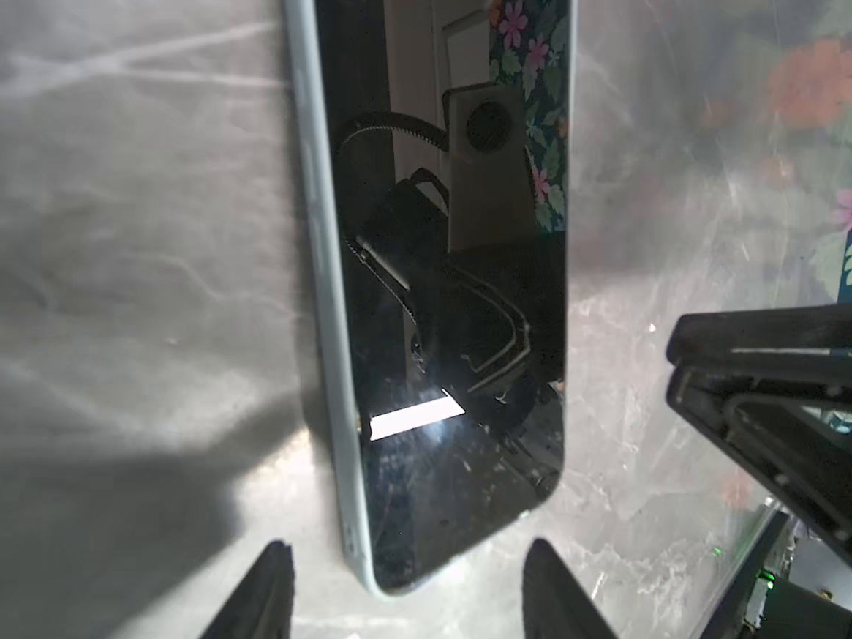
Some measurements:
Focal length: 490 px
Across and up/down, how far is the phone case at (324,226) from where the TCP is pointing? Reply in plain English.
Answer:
In the wrist camera view, aligning the jaws with the phone case at (324,226) takes a move of 1.7 centimeters left and 5.3 centimeters up.
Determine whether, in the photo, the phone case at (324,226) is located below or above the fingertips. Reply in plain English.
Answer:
In the photo, the phone case at (324,226) is above the fingertips.
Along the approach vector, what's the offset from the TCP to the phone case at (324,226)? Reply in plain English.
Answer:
Looking down the gripper's axis, the fingertips are behind the phone case at (324,226) by 3.5 centimeters.
